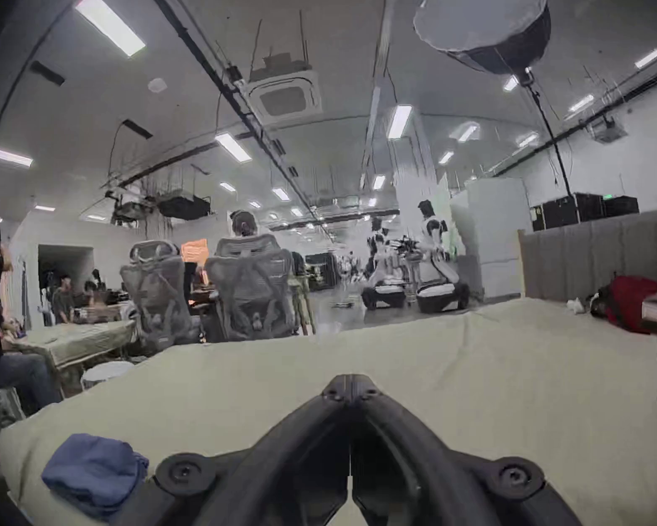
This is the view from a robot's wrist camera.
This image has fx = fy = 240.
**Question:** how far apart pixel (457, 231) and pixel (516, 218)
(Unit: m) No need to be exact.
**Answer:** 1.0 m

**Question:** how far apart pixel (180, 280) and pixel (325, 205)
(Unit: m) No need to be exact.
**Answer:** 7.3 m

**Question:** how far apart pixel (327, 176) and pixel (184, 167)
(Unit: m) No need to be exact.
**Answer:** 5.0 m

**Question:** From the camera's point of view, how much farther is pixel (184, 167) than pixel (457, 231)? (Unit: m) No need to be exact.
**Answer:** 2.8 m

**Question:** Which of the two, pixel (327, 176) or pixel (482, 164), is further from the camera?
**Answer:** pixel (327, 176)

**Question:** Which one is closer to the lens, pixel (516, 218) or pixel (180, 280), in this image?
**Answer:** pixel (180, 280)

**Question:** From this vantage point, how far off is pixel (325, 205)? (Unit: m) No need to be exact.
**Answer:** 8.5 m

